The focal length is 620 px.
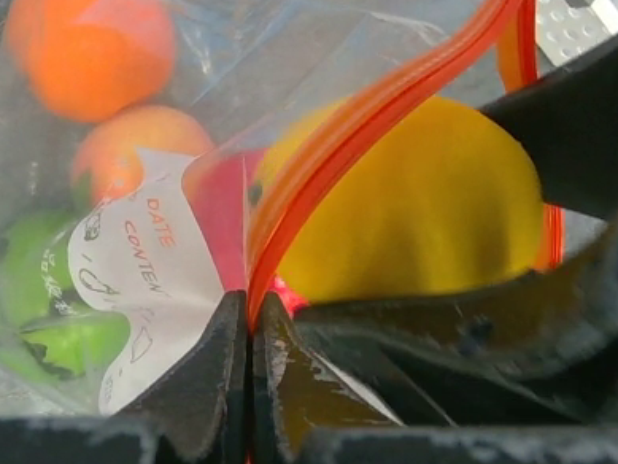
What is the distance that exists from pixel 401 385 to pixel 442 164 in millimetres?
54

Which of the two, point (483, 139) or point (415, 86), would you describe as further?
point (483, 139)

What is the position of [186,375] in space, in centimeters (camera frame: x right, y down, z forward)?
(-1.9, 2.2, 9.3)

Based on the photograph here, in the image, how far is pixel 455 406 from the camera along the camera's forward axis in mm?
131

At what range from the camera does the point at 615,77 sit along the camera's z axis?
6.18 inches

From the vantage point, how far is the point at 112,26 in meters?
0.314

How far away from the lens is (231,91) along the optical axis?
351 mm

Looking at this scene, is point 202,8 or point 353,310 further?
point 202,8

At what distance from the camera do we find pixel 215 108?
1.150 ft

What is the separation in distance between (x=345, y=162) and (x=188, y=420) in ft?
0.231

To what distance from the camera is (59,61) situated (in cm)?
30.9

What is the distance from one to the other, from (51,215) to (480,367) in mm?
270

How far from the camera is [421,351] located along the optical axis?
12.4 cm

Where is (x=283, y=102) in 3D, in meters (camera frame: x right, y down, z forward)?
(-0.015, -0.076, 0.362)

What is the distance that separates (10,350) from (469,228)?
27.5cm

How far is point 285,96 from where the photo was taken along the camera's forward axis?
362mm

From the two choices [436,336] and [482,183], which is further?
[482,183]

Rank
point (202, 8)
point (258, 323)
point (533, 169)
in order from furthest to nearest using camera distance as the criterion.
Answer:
point (202, 8) > point (533, 169) > point (258, 323)

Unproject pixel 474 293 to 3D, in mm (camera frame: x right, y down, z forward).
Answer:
(32, 12, 124)

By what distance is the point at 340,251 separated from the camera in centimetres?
15.2

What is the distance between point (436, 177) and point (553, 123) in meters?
0.046

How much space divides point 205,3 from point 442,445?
0.342 metres

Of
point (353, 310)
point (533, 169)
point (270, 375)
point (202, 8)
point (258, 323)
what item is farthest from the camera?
point (202, 8)
